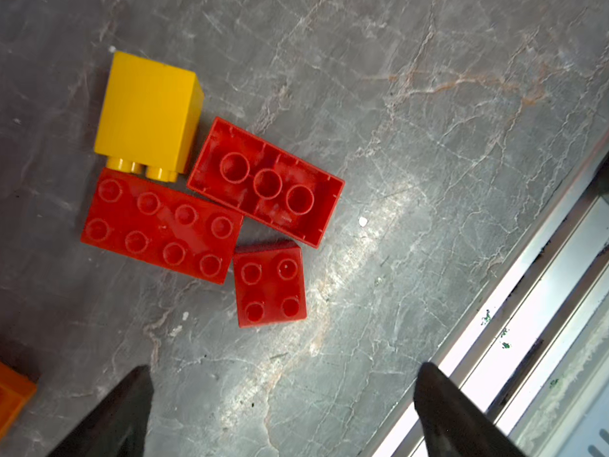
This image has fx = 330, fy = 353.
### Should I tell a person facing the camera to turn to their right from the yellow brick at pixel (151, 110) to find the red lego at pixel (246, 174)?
no

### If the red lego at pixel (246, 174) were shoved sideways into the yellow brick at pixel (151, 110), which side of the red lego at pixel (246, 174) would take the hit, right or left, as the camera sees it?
left

